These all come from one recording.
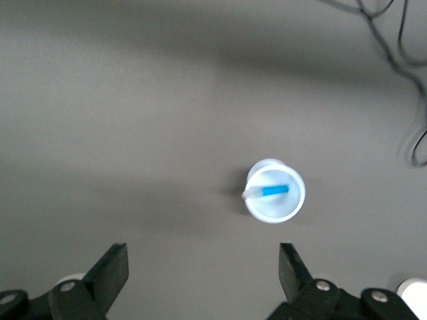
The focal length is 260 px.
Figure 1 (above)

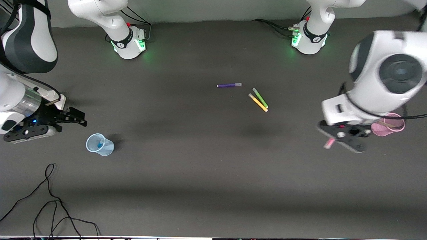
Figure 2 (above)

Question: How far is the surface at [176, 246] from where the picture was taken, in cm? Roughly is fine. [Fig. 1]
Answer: approx. 52 centimetres

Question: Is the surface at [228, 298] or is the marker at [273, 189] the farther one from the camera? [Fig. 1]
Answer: the surface at [228, 298]

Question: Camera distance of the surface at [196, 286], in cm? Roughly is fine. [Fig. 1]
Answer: approx. 53 centimetres

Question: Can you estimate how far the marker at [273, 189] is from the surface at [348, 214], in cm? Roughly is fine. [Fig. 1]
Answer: approx. 17 centimetres

